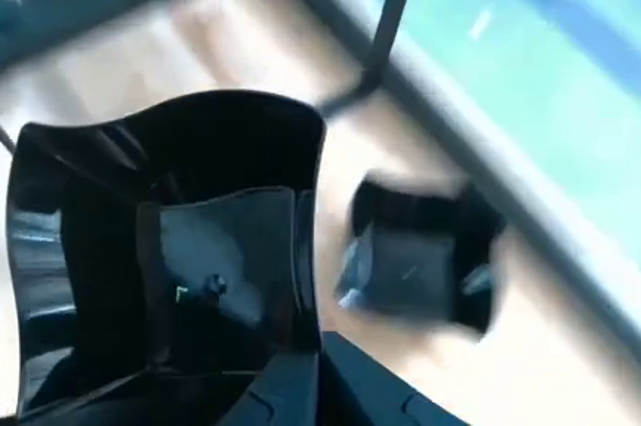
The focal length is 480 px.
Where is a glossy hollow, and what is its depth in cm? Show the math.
Pixel: (419, 278)
Endpoints: (351, 242), (490, 261)
Apparent size = sqrt((490 - 351)^2 + (261 - 242)^2) = 140 px
Actual size: about 7.9 cm
Depth = focal length * actual size / apparent size = 480 * 7.9 / 140 = 27.1 cm
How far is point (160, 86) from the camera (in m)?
0.343
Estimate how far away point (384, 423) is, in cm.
6.5
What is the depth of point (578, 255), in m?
0.291
